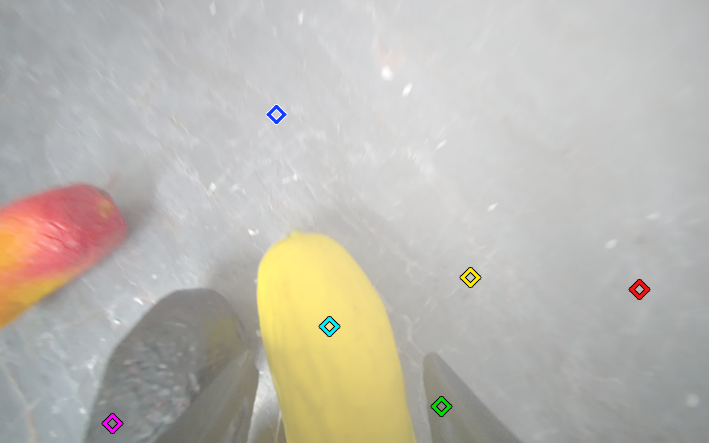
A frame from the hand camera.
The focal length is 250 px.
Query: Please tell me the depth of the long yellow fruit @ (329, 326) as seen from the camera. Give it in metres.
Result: 0.085m.
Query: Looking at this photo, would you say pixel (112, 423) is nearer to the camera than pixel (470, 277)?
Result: yes
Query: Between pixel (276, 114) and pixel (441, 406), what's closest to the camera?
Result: Pixel (441, 406).
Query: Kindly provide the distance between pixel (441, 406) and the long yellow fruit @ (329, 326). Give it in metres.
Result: Around 0.039m.
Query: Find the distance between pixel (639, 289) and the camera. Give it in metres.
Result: 0.117m or so.
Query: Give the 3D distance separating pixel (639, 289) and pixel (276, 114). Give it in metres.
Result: It comes to 0.196m.
